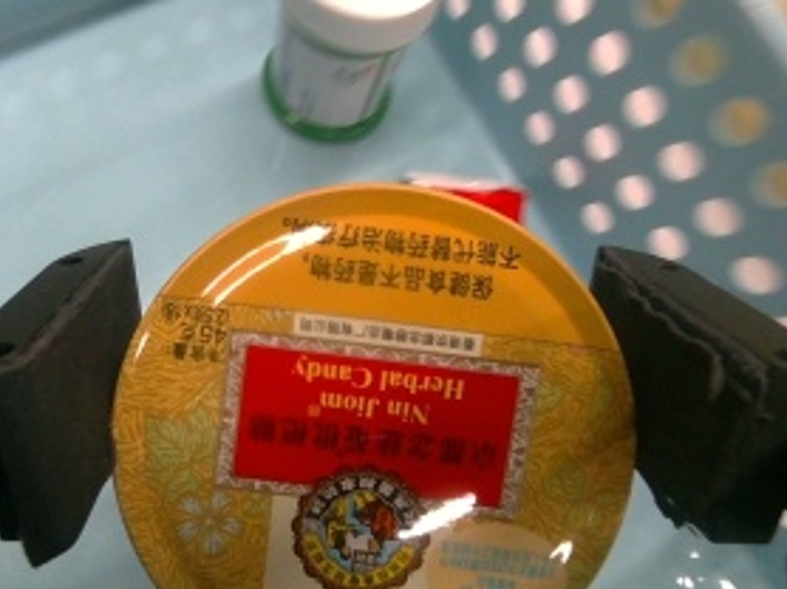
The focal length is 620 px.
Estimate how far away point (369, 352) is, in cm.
7.8
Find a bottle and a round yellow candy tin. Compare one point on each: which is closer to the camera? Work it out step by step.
Bottle: pixel (335, 58), depth: about 14.8 cm
Round yellow candy tin: pixel (372, 420), depth: about 7.8 cm
Comparison: 7.8 < 14.8
Closer: round yellow candy tin
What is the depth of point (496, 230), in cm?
7.8
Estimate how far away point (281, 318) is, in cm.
7.8
